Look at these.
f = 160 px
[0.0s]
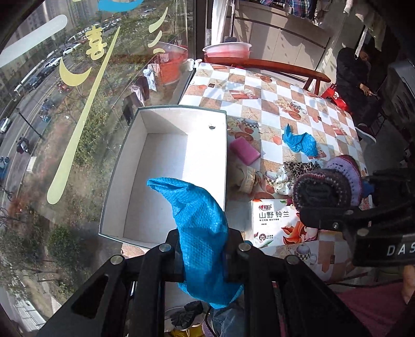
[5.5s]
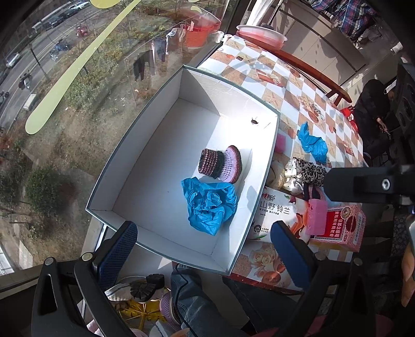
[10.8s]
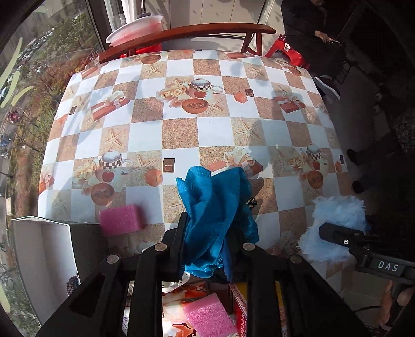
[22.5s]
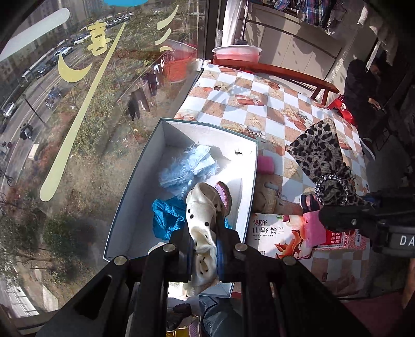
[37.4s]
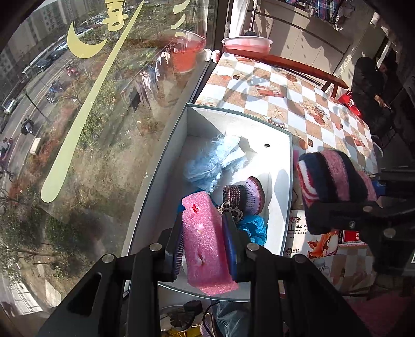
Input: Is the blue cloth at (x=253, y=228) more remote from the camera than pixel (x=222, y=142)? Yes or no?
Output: No.
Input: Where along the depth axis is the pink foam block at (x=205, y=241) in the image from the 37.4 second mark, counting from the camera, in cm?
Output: 8.7 cm.
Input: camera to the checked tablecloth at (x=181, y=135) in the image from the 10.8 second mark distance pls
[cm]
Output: 27.9 cm.
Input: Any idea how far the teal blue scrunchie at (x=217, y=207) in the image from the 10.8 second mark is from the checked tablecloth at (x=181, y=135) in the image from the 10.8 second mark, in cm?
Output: 21.2 cm.
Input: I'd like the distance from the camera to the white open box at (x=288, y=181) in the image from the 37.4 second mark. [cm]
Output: 23.0 cm.
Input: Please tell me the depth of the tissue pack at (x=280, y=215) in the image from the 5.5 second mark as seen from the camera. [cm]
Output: 24.2 cm.
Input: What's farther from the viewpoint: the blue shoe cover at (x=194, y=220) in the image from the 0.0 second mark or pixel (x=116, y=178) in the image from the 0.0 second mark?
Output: Pixel (x=116, y=178) in the image from the 0.0 second mark.
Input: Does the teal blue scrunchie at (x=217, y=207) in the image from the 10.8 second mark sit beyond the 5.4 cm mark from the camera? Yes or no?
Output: Yes.
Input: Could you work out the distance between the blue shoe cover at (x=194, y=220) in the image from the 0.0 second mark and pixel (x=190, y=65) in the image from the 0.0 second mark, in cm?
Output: 139.9 cm.
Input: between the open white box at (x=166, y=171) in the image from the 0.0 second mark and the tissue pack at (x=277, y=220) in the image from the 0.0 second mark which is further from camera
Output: The open white box.
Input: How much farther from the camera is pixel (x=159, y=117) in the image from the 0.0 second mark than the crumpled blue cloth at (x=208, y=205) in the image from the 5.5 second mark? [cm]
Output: 11.9 cm.
